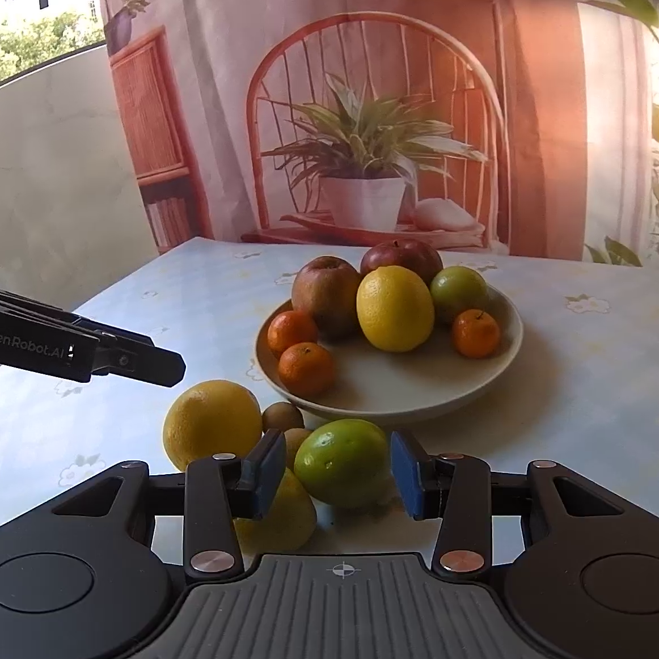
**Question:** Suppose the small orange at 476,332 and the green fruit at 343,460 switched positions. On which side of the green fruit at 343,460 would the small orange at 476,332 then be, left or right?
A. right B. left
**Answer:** B

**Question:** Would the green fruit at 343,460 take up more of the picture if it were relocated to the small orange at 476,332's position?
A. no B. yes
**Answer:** A

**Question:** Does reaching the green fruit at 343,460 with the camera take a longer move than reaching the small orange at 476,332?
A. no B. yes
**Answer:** A

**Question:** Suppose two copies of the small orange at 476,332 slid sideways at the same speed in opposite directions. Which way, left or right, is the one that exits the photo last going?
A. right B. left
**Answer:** B

